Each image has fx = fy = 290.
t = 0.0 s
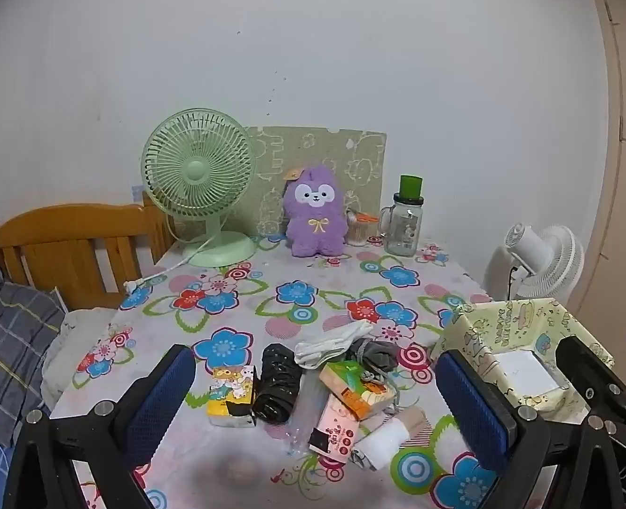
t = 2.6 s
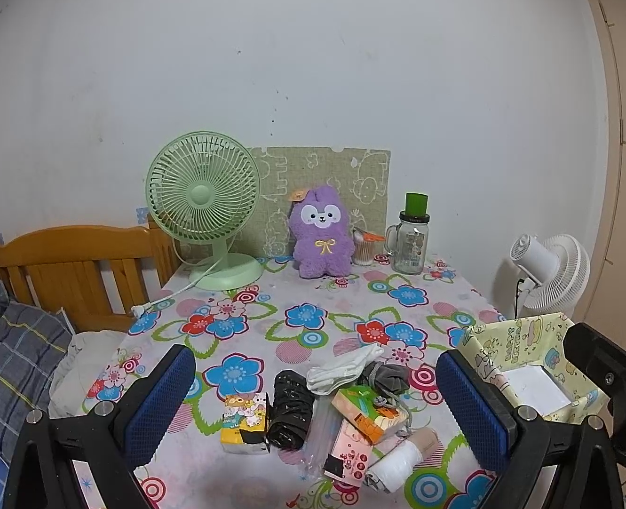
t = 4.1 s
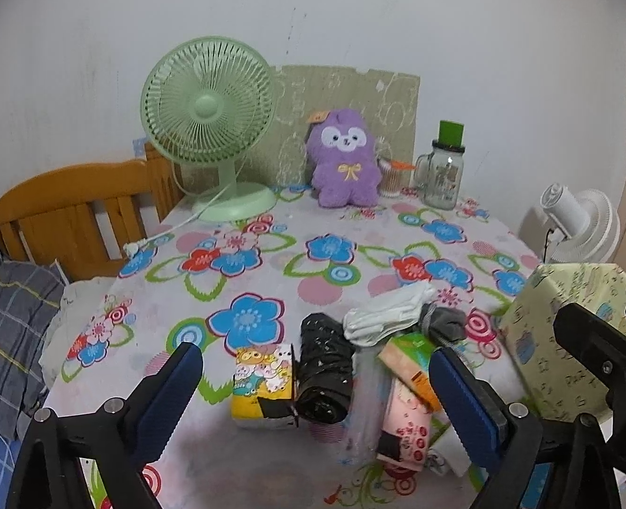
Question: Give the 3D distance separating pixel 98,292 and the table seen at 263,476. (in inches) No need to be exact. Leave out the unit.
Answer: 19

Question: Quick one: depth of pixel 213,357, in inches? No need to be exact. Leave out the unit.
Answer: 10

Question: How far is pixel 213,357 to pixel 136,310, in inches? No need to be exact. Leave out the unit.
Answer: 5

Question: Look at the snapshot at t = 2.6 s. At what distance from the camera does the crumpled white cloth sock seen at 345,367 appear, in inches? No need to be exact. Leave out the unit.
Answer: 11

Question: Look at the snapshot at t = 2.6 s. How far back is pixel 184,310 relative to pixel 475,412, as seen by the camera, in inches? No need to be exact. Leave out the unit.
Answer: 17

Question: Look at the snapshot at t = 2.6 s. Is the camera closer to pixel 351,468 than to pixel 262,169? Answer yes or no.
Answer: Yes.

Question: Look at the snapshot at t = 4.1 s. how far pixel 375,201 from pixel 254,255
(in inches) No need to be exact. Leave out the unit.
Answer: 11

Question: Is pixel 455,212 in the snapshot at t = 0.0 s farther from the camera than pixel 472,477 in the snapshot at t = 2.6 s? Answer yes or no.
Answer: Yes.

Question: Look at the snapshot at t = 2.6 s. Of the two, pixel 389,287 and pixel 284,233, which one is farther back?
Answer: pixel 284,233

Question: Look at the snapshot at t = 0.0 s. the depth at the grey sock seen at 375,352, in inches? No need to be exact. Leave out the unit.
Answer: 12

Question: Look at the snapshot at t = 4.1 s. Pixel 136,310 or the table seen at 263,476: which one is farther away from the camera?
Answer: pixel 136,310

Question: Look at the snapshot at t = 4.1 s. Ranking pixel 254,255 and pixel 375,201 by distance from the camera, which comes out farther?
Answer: pixel 375,201

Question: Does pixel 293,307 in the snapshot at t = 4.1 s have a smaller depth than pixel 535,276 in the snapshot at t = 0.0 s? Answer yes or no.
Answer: Yes.

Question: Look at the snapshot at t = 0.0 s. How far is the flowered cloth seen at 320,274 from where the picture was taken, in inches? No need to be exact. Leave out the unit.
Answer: 22

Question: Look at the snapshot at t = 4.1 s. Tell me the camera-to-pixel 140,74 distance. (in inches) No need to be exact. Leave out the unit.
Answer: 19

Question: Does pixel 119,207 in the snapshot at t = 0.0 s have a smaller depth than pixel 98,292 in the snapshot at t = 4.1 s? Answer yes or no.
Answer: No.

